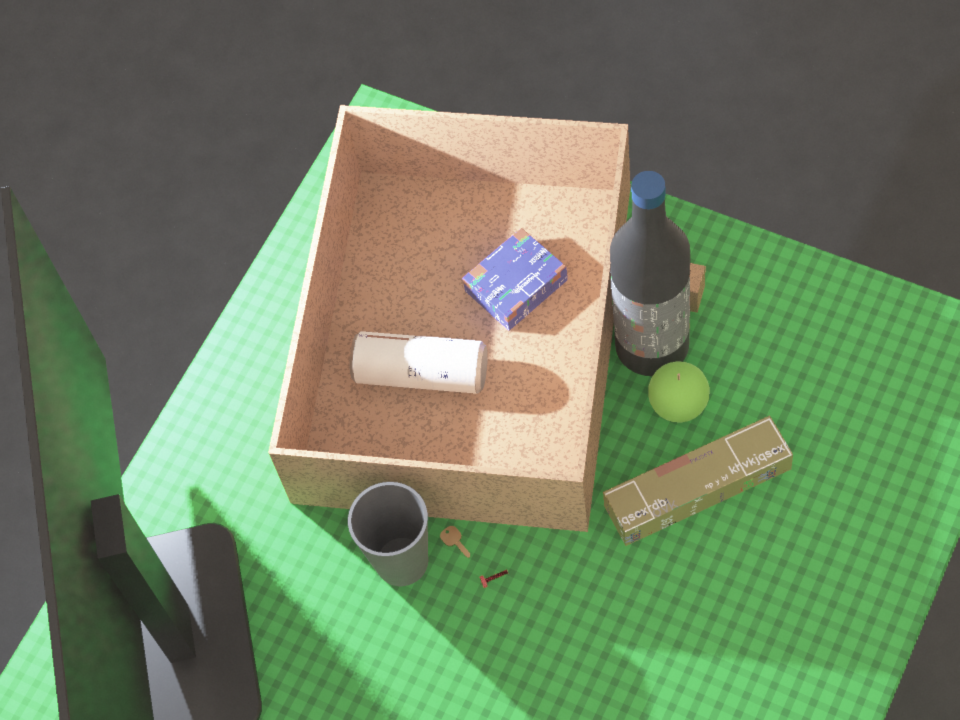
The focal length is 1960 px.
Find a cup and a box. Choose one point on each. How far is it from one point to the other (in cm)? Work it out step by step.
Cup: at (390, 530), depth ≈ 192.0 cm
Box: at (697, 480), depth ≈ 190.1 cm
Gap across the image ≈ 30.2 cm
Depth gap = 192.0 - 190.1 = 1.9 cm
Straight-line distance = sqrt(gap across the image^2 + depth gap^2) = sqrt(30.2^2 + 1.9^2) = 30.3 cm
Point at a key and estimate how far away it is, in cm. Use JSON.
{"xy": [453, 539], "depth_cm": 193.2}
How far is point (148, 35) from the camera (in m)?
3.327
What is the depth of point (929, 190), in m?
3.051
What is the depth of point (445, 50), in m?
3.258
